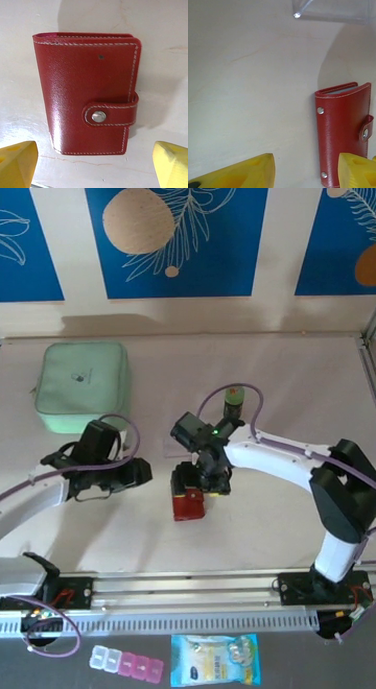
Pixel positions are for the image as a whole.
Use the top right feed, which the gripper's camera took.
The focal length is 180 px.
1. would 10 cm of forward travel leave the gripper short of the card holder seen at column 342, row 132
Nope.
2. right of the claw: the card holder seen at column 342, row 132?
Yep.
